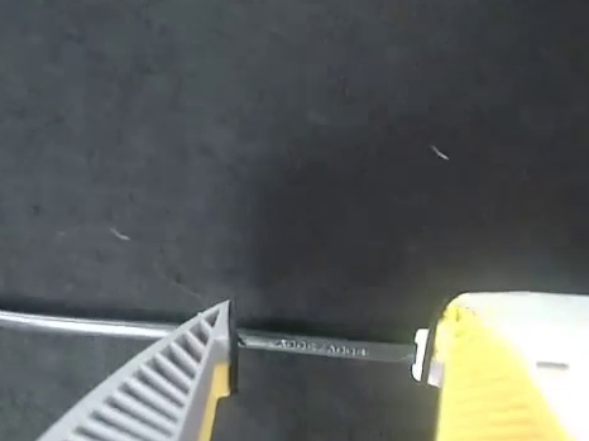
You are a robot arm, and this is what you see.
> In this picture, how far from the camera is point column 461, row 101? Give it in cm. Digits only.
12
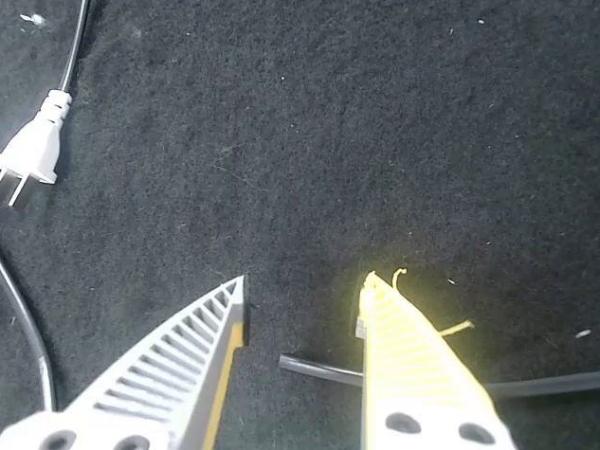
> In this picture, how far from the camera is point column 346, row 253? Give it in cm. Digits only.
15
